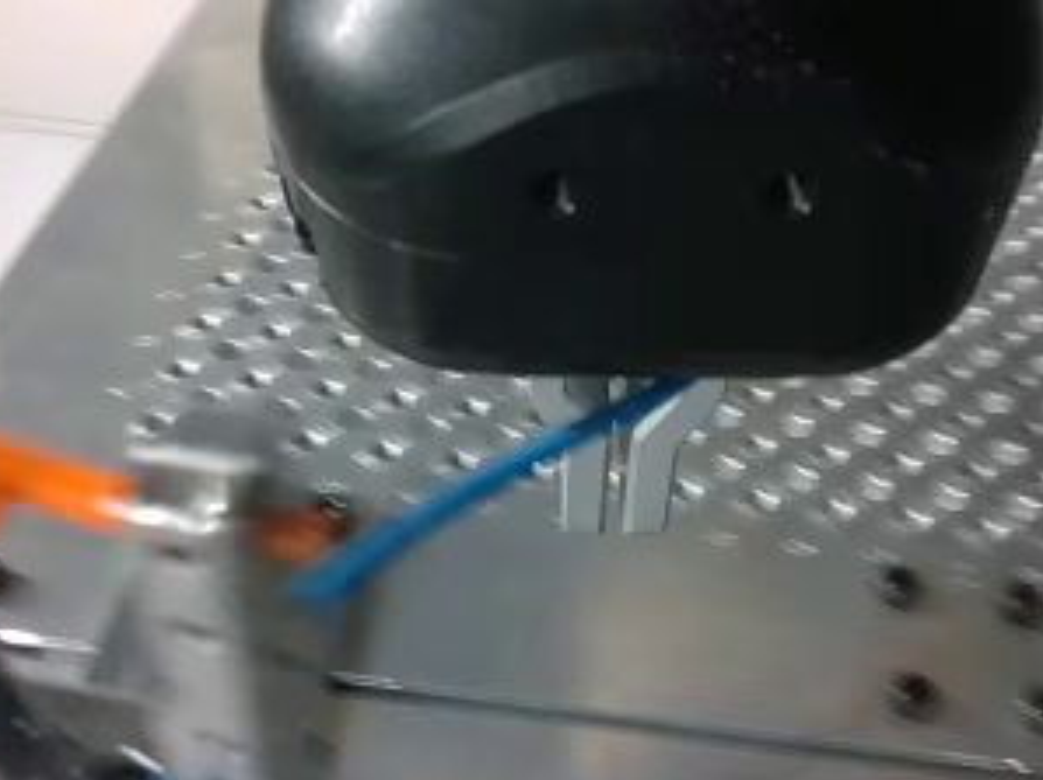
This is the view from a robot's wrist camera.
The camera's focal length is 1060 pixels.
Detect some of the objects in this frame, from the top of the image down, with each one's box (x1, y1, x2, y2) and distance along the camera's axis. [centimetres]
1. black bolt: [875, 563, 924, 609], 26.0 cm
2. black bolt: [886, 672, 942, 721], 24.1 cm

